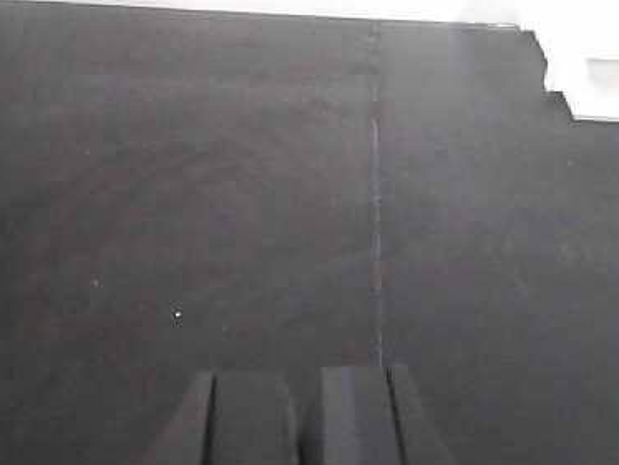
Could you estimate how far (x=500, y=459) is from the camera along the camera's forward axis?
1.022ft

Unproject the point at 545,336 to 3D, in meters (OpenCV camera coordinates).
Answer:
(0.107, 0.047, 0.374)

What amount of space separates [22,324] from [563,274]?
0.26 m

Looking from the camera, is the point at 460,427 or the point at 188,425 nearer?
the point at 188,425

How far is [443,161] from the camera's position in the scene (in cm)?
51.2

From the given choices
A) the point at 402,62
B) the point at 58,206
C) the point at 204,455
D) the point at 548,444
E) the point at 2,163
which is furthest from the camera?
the point at 402,62

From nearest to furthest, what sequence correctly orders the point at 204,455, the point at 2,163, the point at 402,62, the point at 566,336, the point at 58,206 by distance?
the point at 204,455
the point at 566,336
the point at 58,206
the point at 2,163
the point at 402,62

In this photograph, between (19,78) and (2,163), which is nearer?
(2,163)

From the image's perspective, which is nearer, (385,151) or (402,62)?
(385,151)

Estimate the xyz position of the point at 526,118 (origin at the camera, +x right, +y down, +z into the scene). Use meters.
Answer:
(0.151, -0.079, 0.572)

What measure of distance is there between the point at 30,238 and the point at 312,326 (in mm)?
161

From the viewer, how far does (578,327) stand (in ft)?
1.25

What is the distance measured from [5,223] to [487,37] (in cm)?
44.2

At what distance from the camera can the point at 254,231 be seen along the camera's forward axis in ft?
1.44

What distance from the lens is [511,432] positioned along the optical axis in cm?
32.4

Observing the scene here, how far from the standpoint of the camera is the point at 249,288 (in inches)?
15.63

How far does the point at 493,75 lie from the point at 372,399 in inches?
22.35

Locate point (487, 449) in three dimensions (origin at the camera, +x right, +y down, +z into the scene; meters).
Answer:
(0.068, 0.083, 0.316)

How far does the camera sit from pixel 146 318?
0.37 meters

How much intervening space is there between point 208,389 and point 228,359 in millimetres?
251

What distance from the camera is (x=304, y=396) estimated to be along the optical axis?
0.34 m

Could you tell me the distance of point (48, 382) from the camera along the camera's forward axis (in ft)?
1.10

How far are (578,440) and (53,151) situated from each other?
349mm
